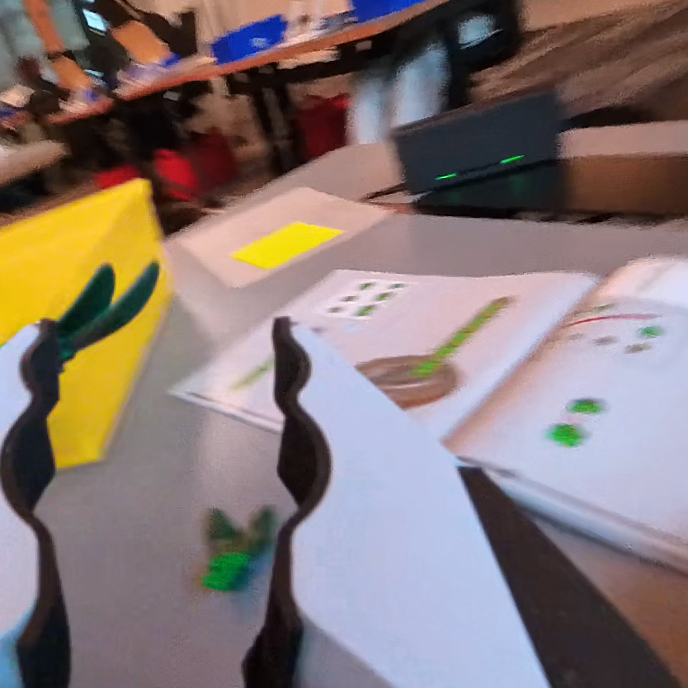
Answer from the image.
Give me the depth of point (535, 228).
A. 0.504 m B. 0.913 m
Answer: A.
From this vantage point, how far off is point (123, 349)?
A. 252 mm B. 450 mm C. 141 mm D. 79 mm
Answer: B.
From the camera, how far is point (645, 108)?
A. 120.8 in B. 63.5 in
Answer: A.
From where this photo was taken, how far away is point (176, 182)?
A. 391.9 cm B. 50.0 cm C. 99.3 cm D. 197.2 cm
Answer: A.
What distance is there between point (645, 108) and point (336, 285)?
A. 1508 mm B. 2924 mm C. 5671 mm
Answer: B.
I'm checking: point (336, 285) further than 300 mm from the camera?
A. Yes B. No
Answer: A.
